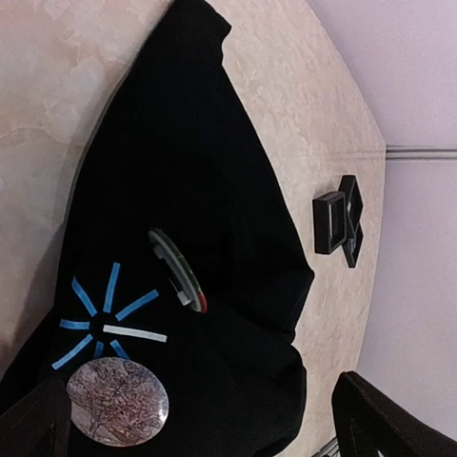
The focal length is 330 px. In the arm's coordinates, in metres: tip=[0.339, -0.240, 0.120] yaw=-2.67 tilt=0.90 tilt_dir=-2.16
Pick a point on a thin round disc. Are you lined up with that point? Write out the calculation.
Thin round disc: pixel (120, 400)
Going straight down, the gripper lands at: (107, 353)
Offset right in the image ≈ 0.001 m
Offset up in the image ≈ -0.021 m
Image right, in the arm's axes = (cos(yaw), sin(yaw)) = (cos(-2.67), sin(-2.67)) = (-0.891, -0.454)
Image up, in the arm's axes = (-sin(yaw), cos(yaw)) = (0.454, -0.891)
Move = offset right * image right + offset up * image up = 0.001 * (-0.891, -0.454) + (-0.021) * (0.454, -0.891) = (-0.010, 0.018) m
New position = tip + move = (0.339, -0.240) + (-0.010, 0.018) = (0.329, -0.222) m
Distance to move = sqrt((-0.010)^2 + 0.018^2) = 0.021 m
Lined up (within 0.02 m)? 0.021 >= 0.02, so no
